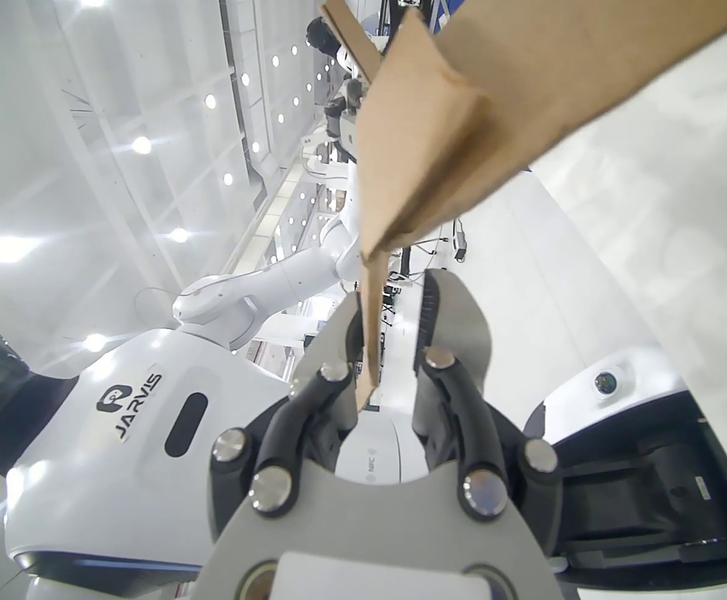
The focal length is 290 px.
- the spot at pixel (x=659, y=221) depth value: 24 cm
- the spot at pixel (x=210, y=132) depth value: 463 cm
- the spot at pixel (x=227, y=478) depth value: 7 cm
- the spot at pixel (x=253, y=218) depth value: 596 cm
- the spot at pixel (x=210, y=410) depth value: 34 cm
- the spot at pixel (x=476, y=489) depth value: 6 cm
